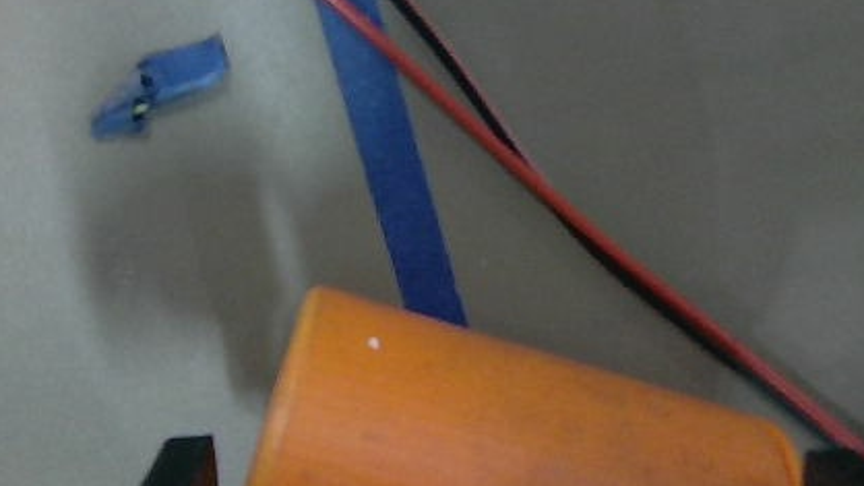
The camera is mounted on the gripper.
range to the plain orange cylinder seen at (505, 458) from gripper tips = 29mm.
